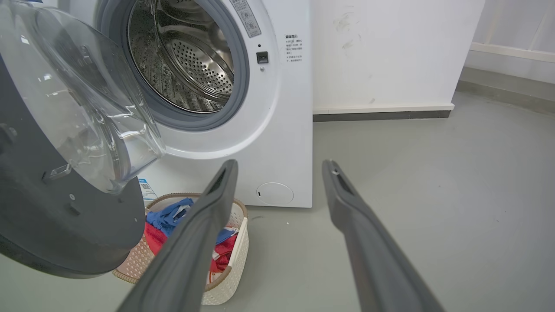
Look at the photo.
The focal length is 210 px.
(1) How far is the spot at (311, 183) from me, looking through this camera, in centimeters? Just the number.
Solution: 60.8
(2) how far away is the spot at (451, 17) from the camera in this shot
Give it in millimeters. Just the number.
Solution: 791
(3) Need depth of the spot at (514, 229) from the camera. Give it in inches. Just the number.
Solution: 22.4
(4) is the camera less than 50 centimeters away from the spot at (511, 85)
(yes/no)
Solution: No
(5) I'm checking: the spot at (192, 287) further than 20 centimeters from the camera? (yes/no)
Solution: No
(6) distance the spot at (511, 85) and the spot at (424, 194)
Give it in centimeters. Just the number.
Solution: 104.6
